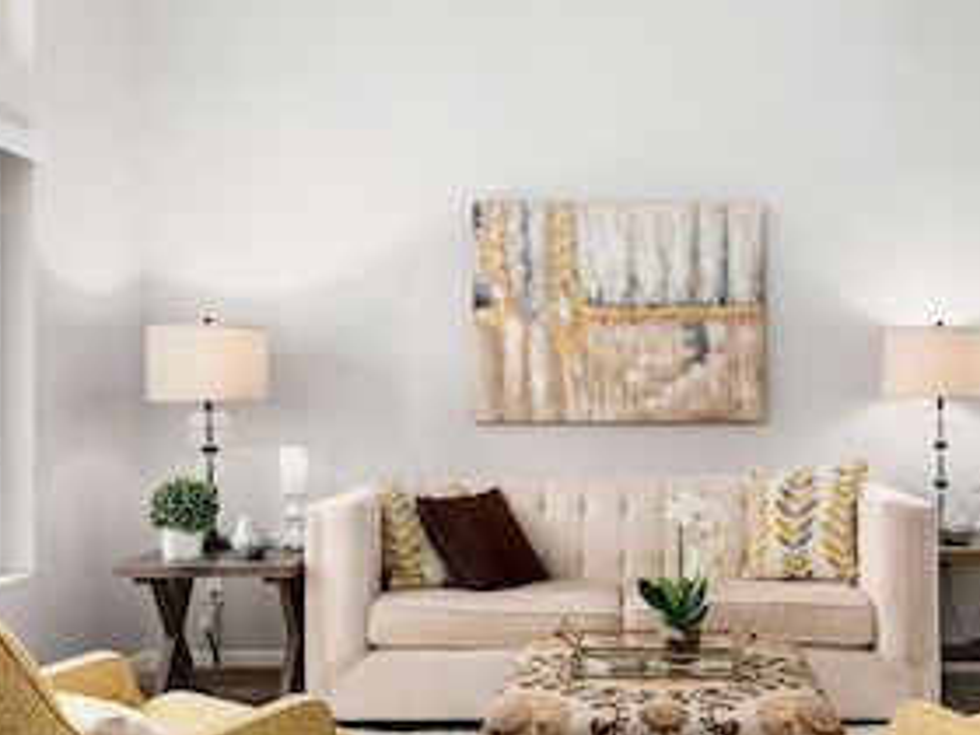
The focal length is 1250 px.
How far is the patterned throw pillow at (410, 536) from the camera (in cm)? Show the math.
Edges: (401, 484), (409, 591)
Actual size ≈ 37.9 cm
Apparent size = √((409 - 401)² + (591 - 484)²) = 107 px
Depth = focal length · actual size / apparent size = 1250 · 37.9 / 107 = 442.8 cm
